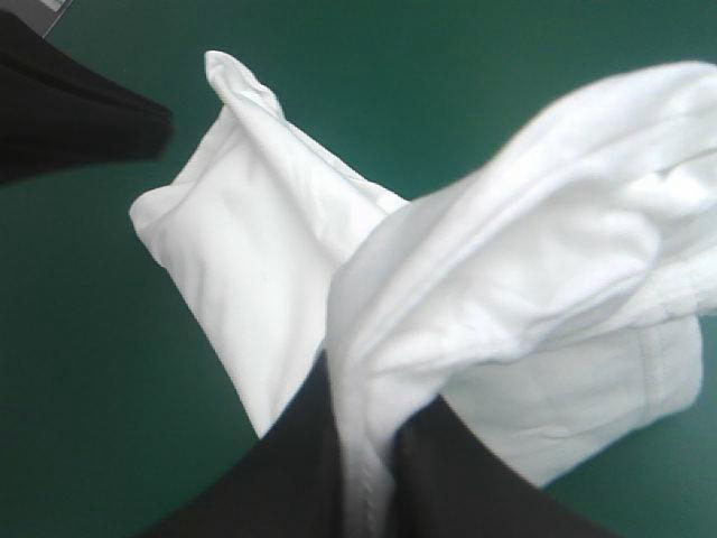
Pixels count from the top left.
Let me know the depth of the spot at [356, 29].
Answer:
Its depth is about 0.419 m.
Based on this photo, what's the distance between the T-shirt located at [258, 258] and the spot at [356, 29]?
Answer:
roughly 0.194 m
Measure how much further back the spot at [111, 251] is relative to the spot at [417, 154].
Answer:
About 0.090 m.
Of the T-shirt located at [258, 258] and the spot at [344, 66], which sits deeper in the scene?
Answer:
I think the spot at [344, 66].
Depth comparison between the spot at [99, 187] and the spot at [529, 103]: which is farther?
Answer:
The spot at [99, 187] is further.
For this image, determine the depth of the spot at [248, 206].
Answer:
About 0.372 m from the camera.
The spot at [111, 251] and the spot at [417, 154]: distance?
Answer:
Close to 0.261 m.
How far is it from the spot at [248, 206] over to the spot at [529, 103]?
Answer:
~0.190 m
